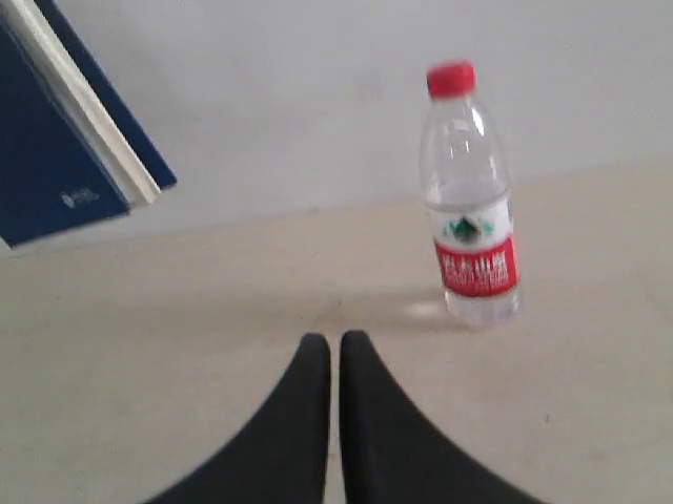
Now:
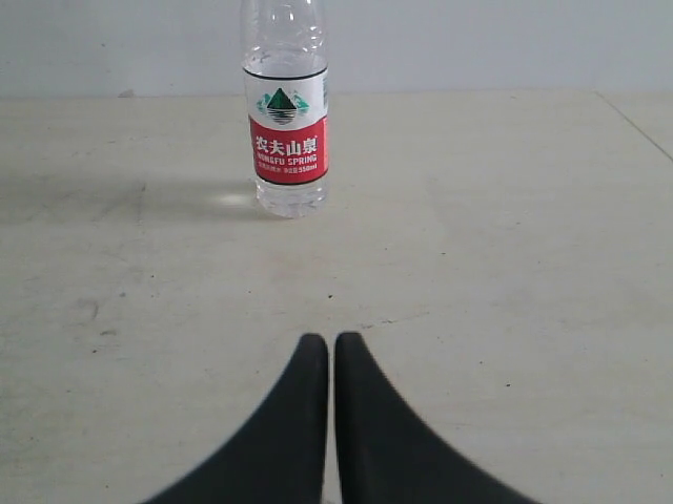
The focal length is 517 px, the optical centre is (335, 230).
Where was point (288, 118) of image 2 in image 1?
[474, 240]
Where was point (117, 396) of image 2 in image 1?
out of view
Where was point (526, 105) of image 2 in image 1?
out of view
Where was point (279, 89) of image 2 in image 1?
[462, 217]
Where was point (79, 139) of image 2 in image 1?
[282, 256]
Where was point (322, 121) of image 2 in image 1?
[509, 238]
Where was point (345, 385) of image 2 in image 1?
on the gripper
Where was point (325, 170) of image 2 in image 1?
[517, 279]
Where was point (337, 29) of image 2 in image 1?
[506, 118]
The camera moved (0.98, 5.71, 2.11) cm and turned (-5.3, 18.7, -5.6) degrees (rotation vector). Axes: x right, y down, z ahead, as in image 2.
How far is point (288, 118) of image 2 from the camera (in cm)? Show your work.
In image 1: (474, 240)
Lens distortion: small
Corrected for the turn = (474, 240) rotated by (5.3, -18.7, 5.6) degrees = (303, 197)
Shift in y = 197 - 118 = 79 px
Pixels from centre = 197 - 230 = -33 px
Depth = (focal length * move down - pixels from centre * move ahead) / shift = (517 * 5.71 - (-33) * 2.11) / 79 = (2952.07 - (-69.63)) / 79 = 3021.7 / 79 = 38.2 cm
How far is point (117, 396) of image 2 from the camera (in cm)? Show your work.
In image 1: out of view, so can't triangulate
Estimated depth ~ 30.9 cm
